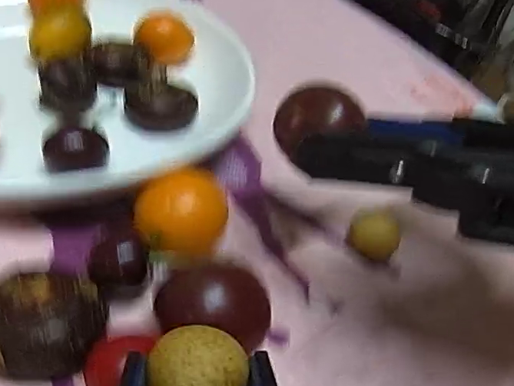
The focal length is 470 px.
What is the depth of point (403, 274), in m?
0.226
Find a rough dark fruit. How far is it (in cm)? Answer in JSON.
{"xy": [41, 322], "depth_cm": 14.3}
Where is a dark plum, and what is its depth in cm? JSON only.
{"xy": [214, 303], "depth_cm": 15.2}
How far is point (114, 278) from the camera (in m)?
0.165
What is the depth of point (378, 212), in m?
0.225
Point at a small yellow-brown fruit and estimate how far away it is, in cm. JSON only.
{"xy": [197, 377], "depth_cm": 10.9}
